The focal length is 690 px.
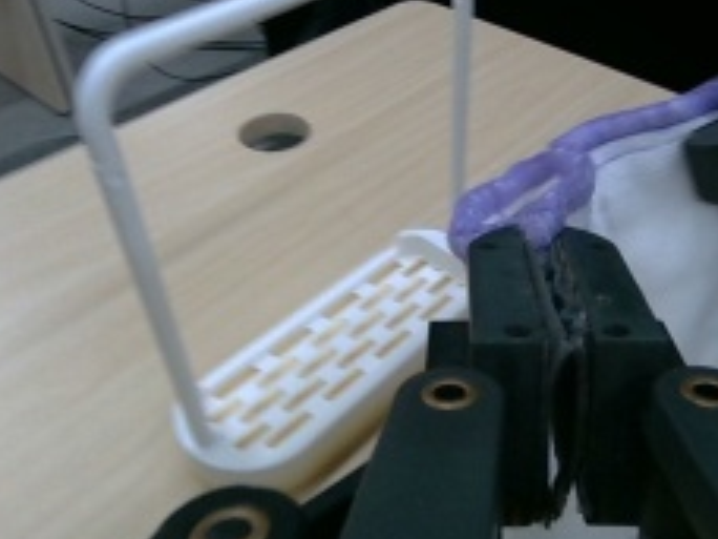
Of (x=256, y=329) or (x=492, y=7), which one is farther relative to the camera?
(x=492, y=7)

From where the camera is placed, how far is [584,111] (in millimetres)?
496

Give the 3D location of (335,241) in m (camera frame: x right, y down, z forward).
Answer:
(-0.012, -0.017, 0.407)

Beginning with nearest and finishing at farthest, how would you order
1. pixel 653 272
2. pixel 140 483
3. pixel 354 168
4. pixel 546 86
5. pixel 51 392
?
1. pixel 653 272
2. pixel 140 483
3. pixel 51 392
4. pixel 354 168
5. pixel 546 86

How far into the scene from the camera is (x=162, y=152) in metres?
0.478

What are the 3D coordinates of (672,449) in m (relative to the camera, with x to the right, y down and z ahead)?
(0.026, 0.015, 0.054)

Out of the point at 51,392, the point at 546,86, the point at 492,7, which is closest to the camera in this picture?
the point at 51,392

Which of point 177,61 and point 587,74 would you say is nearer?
point 587,74

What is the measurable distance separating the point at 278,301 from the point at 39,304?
120 mm

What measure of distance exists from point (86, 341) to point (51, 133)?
140.6cm

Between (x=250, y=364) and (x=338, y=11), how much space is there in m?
1.262

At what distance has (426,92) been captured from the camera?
0.524 m

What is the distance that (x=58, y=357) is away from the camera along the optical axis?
1.174 feet

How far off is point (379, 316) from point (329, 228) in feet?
0.283

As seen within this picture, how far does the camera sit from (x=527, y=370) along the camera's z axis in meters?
0.067

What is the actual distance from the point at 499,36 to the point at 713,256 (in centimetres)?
48.3

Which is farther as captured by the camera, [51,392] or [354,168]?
[354,168]

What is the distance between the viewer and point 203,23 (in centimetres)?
17.6

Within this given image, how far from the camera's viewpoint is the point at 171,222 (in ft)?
1.399

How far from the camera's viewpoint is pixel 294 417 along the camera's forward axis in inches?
12.16

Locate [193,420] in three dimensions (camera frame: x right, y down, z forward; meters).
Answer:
(-0.060, 0.057, 0.276)

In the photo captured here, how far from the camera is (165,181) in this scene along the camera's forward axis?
455mm

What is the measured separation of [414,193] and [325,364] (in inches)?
5.88
